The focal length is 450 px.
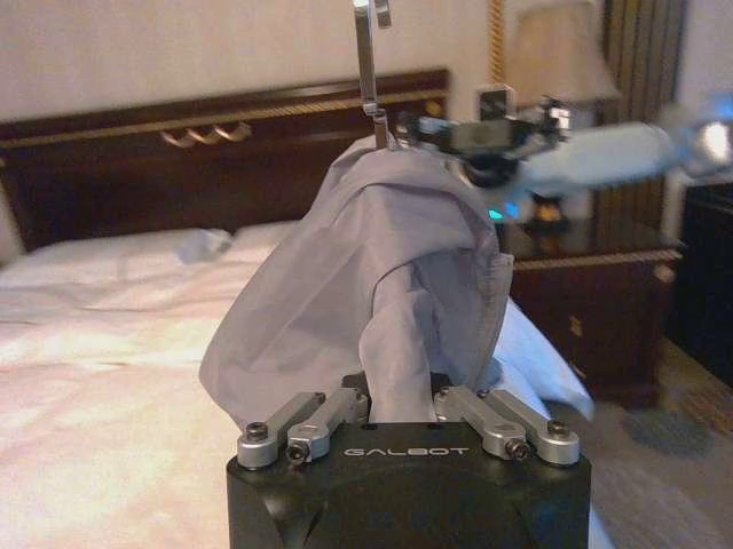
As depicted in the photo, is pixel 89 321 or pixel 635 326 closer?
pixel 89 321

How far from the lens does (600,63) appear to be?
1.435 meters

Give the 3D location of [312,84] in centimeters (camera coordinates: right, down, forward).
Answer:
(-21.9, -77.4, 176.2)

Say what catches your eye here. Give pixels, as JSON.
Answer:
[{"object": "shirt", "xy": [378, 275]}]

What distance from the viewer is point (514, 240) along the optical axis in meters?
1.582

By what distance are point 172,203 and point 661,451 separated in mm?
2016

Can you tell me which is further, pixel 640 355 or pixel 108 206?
pixel 108 206

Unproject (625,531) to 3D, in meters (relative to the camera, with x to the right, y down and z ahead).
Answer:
(0.656, 0.637, 1.141)

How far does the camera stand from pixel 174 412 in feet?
2.531

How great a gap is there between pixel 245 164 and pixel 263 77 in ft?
1.144

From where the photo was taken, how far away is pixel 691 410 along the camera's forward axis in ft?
5.055

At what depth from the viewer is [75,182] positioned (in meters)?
1.920

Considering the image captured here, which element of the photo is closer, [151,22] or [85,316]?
[85,316]

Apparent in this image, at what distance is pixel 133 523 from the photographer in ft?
1.881

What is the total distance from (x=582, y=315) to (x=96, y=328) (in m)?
1.394

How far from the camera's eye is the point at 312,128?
5.876 feet

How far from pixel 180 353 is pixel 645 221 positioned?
1.864m

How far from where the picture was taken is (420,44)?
1720mm
